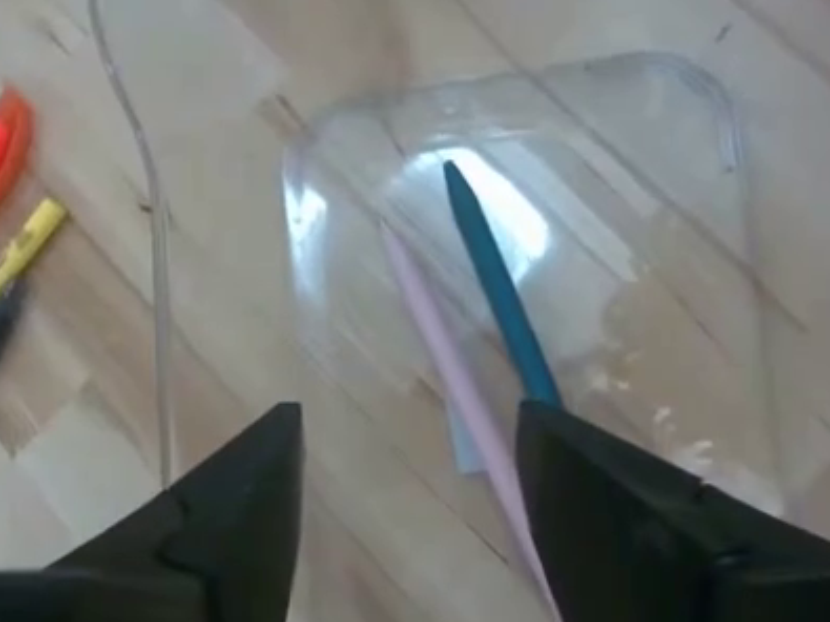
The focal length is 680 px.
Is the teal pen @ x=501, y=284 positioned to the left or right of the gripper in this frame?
The answer is right.
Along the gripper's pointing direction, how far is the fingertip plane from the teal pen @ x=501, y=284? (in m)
Estimated 0.115 metres.
